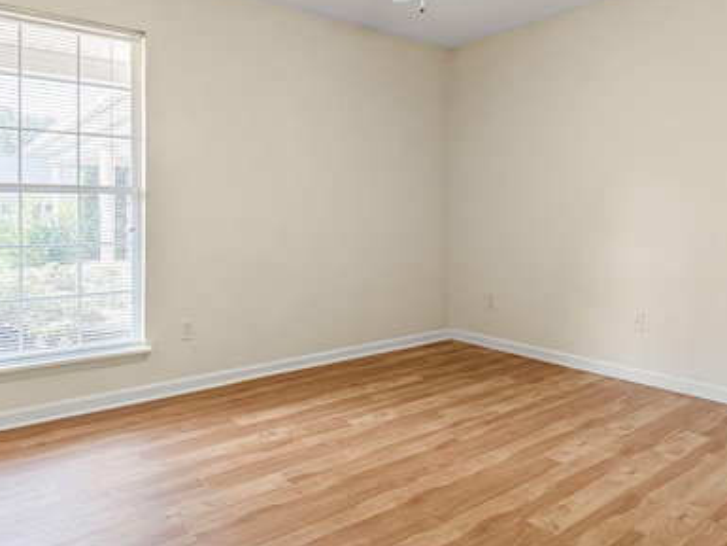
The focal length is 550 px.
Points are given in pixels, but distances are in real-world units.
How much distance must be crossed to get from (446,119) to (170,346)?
297 cm

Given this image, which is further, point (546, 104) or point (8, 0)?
point (546, 104)

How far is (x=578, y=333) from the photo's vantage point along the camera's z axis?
3.97 m

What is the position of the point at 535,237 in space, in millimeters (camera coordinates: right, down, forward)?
(1381, -292, 4246)

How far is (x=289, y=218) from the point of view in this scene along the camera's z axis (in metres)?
4.08

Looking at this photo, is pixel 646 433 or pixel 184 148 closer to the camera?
pixel 646 433

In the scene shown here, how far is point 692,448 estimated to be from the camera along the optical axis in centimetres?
258

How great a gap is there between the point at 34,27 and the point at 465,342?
379 cm

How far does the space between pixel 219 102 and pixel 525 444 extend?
111 inches

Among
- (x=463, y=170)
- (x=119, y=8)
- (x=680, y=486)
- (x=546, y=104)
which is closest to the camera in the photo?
(x=680, y=486)

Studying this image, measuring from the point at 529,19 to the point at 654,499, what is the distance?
3.38m

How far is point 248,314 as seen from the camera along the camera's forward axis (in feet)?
13.0

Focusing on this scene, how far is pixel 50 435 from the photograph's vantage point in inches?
122

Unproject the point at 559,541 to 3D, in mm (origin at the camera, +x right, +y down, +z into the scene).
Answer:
(692, 928, 1931)

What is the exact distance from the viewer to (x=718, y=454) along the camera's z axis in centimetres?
251

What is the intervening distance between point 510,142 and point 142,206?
9.10 feet

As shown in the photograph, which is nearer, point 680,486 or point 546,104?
point 680,486

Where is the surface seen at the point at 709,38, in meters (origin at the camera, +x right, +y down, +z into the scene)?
(2.11, -1.43, 3.03)

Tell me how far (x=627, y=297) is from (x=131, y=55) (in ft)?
11.7

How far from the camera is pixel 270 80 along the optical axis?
388cm

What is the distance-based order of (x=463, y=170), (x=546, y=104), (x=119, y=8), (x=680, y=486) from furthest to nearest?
1. (x=463, y=170)
2. (x=546, y=104)
3. (x=119, y=8)
4. (x=680, y=486)

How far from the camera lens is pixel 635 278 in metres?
3.57

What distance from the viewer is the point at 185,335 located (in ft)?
12.2
